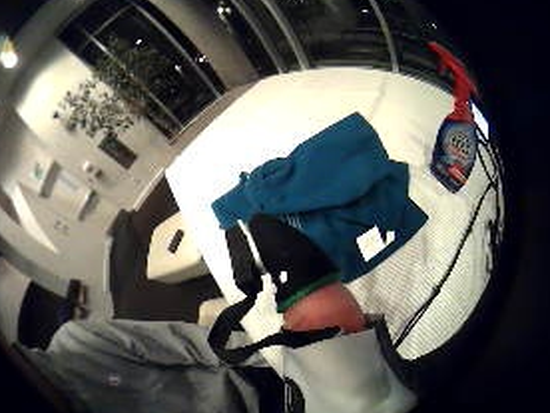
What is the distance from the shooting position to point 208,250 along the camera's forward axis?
336 millimetres

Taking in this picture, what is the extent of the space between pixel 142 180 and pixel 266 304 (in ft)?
10.556

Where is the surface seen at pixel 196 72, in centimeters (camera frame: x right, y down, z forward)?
(-140.7, -268.1, 212.8)

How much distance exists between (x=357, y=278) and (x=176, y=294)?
1.335 m

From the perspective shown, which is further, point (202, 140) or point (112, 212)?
point (112, 212)

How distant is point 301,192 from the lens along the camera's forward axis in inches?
10.98

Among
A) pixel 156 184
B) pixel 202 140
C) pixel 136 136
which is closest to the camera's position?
pixel 202 140

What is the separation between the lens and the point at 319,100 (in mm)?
466

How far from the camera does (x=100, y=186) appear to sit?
1.628 meters

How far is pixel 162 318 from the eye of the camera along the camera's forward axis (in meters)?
0.884

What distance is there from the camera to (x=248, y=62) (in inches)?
72.45

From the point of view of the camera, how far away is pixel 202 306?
1.918 feet

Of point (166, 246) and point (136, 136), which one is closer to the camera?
point (166, 246)

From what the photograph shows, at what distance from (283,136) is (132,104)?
7.512ft

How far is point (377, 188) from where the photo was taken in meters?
0.243

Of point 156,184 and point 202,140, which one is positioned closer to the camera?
point 202,140

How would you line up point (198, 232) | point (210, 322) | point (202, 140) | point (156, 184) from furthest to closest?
1. point (156, 184)
2. point (202, 140)
3. point (210, 322)
4. point (198, 232)

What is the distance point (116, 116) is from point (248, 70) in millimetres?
2109

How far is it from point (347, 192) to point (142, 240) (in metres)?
2.450

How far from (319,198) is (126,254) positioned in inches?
106.03

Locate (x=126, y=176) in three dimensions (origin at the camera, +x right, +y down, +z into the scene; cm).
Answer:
(-265.0, -54.3, 194.1)

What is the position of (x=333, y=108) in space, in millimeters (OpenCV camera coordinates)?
(191, -290, 414)

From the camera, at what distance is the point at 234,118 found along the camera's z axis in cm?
67.5
